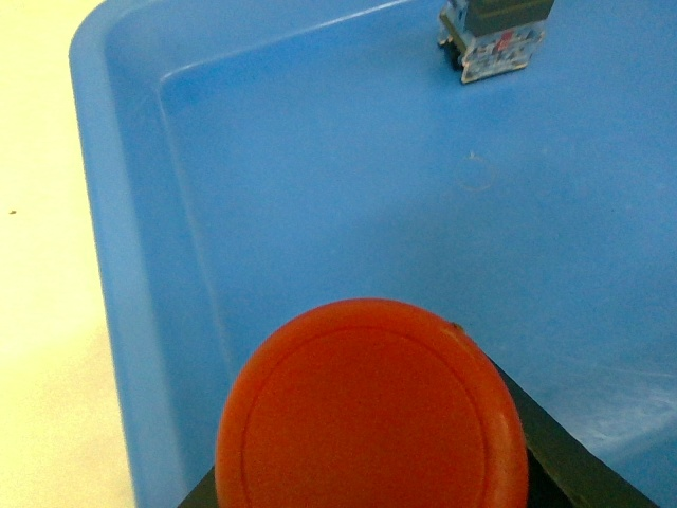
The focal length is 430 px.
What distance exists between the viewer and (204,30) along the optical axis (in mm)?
191

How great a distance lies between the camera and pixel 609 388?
13.4 centimetres

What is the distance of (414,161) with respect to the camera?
0.173 meters

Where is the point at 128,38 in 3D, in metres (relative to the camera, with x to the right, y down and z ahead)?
(-0.092, -0.096, 0.179)

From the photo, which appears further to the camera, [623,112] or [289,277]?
[623,112]

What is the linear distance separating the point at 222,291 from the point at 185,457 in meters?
0.060

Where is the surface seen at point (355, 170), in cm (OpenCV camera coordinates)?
(0.3, -3.8, 17.2)

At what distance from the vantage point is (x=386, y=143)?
177 mm

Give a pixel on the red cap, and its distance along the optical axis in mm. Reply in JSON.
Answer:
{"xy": [371, 413], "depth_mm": 62}

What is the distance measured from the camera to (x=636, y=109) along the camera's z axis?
0.180 metres

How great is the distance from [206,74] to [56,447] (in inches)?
6.38

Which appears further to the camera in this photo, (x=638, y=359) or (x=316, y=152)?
(x=316, y=152)

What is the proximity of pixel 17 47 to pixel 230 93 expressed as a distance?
119mm

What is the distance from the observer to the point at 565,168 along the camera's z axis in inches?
6.65

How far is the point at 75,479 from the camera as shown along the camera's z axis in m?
0.133

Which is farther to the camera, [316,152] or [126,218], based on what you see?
[316,152]

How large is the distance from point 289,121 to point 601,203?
5.11 inches

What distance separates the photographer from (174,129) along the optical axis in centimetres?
18.5
